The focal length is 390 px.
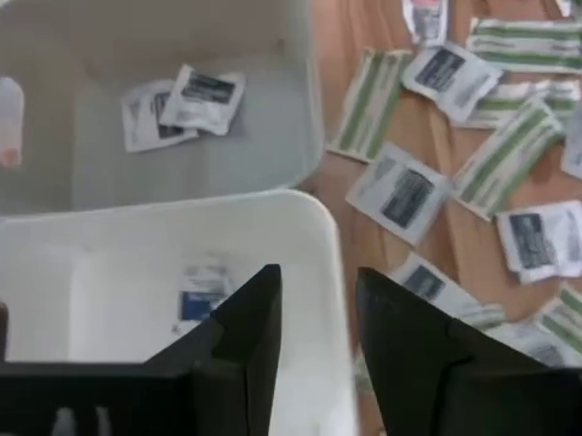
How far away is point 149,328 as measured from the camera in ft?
0.853

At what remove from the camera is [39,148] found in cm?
26.0

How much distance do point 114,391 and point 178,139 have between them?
27.0 cm

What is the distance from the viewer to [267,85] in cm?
28.7

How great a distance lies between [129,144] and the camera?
0.290 meters

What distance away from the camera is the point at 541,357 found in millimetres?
234

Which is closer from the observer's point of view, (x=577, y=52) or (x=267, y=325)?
(x=267, y=325)

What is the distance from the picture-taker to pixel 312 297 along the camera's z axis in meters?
0.255

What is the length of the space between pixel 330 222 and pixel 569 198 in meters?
0.176

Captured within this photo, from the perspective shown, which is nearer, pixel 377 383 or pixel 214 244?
pixel 377 383

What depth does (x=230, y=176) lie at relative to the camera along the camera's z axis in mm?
277

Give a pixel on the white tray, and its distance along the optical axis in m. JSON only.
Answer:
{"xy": [142, 316], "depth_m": 0.262}

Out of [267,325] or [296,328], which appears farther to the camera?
[296,328]

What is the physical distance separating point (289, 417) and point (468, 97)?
0.799 feet

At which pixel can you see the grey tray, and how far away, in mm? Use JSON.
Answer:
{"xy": [118, 172], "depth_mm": 288}

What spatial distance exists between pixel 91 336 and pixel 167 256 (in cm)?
7.5

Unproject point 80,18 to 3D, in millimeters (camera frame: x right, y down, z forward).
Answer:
(-136, -128, 251)

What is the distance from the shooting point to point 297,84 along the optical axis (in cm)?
28.6

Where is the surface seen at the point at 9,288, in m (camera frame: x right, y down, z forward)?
(-0.162, 0.041, 0.223)
